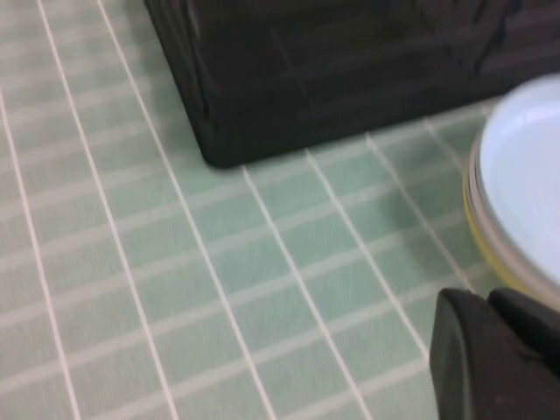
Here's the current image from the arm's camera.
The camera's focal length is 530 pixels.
1. does point x=275, y=139 sit further than 78 centimeters away from the lens
a) Yes
b) No
b
2. Could you estimate how far point x=101, y=290 is from the camera?
a) 46.6 centimeters
b) 33.2 centimeters
b
3. Measure point x=318, y=252 to point x=101, y=290, straight line.
a) 6.9 centimeters
b) 13.9 centimeters
b
